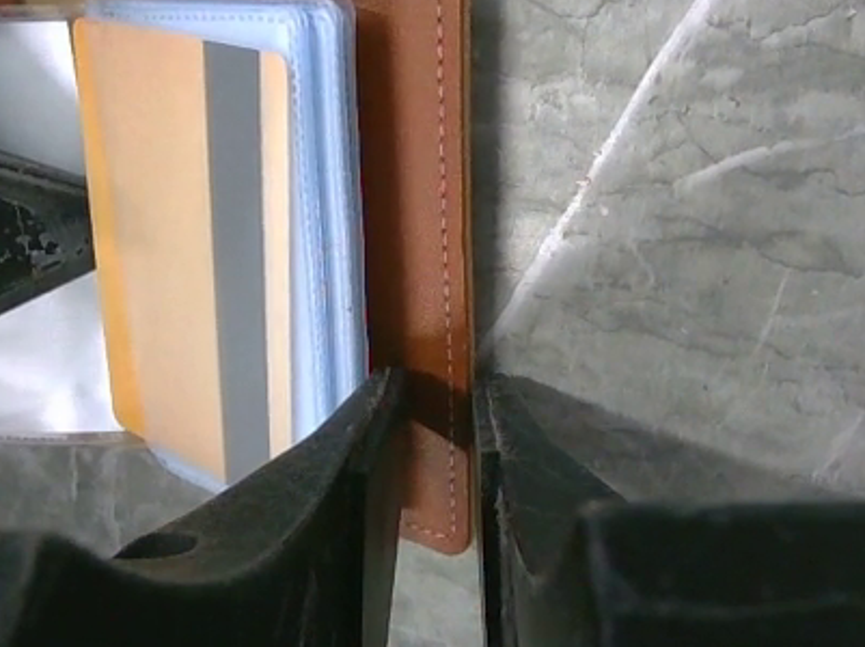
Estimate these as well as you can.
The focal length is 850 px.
Seen from the camera, the brown card holder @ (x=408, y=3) lies at a depth of 5 inches.
